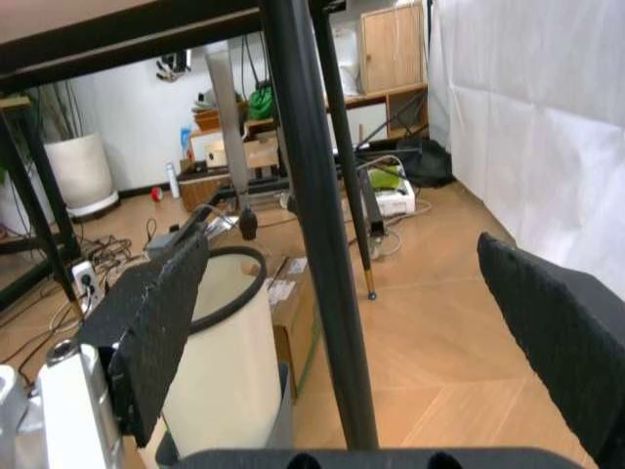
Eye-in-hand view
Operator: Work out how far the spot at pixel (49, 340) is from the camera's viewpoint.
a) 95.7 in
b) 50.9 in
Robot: b)
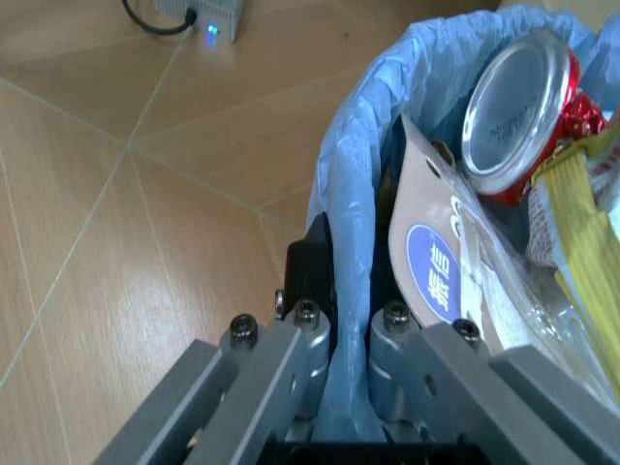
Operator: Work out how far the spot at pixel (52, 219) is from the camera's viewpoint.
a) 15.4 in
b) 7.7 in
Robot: a)
